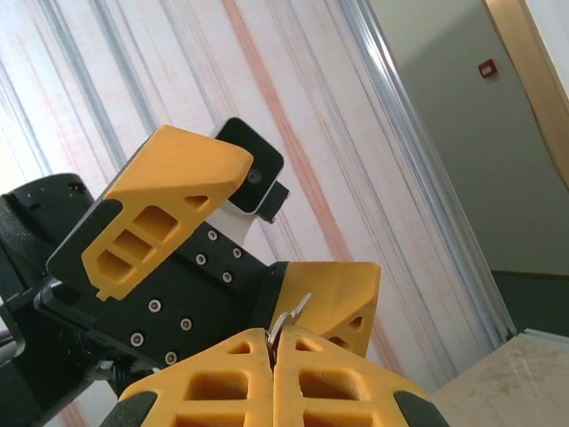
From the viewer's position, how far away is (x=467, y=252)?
778 millimetres

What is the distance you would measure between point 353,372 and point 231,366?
0.076 ft

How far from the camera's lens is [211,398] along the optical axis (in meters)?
0.074

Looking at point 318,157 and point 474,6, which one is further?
point 474,6

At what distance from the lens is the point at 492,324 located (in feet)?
2.575

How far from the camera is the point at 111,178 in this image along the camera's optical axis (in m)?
0.630

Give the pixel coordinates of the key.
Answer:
(292,315)

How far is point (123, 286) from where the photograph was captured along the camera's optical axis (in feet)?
0.393

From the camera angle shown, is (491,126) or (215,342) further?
(491,126)

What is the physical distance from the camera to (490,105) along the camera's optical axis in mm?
2043

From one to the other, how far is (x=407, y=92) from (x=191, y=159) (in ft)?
2.432

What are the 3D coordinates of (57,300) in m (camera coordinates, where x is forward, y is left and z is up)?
(0.125, 0.077, -0.029)

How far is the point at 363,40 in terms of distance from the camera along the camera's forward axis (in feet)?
2.503

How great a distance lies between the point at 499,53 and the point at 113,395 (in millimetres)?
2144

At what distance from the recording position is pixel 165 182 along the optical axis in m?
0.103

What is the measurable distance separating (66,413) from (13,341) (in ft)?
1.458

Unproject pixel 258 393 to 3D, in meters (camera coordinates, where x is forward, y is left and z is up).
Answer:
(0.064, 0.005, -0.031)
